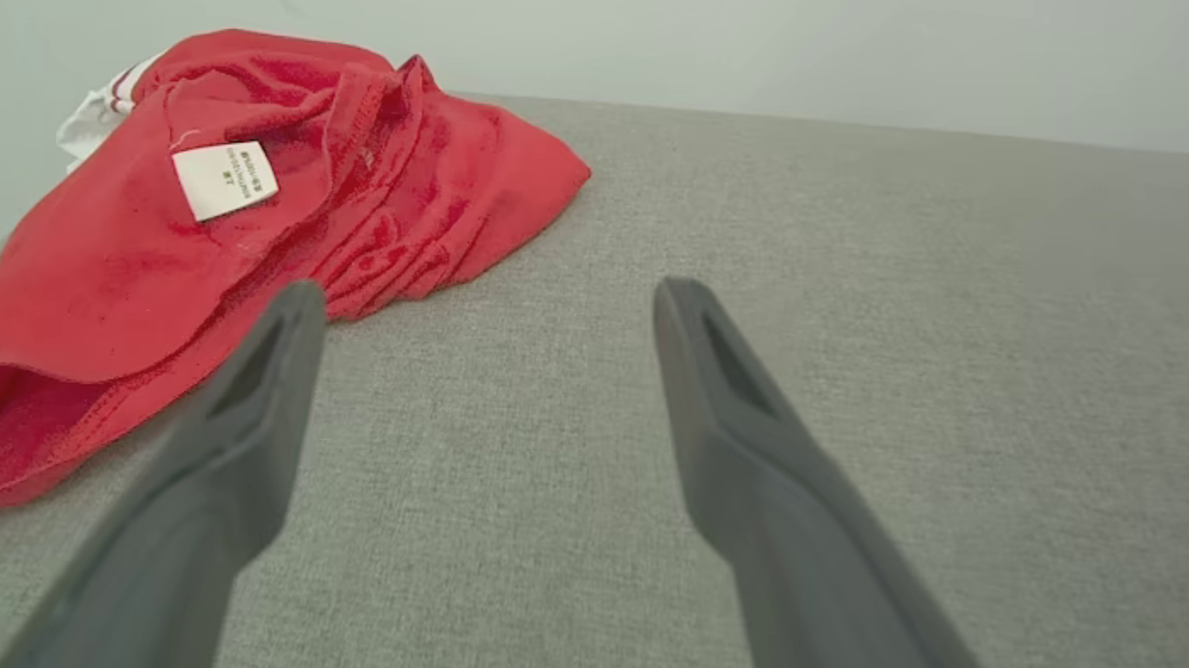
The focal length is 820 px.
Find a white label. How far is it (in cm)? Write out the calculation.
Position in the image: (225, 174)
Endpoints: (183, 189), (265, 161)
Span in pixels = √((265 − 183)² + (189 − 161)²) = 87 px
Real span ≈ 3.1 cm
Depth = focal length × real span ÷ span in pixels = 820 × 3.1 ÷ 87 = 29.2 cm
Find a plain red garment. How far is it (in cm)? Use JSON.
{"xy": [429, 182], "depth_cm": 35.7}
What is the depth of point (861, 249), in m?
0.337
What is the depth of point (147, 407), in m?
0.249
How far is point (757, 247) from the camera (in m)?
0.337
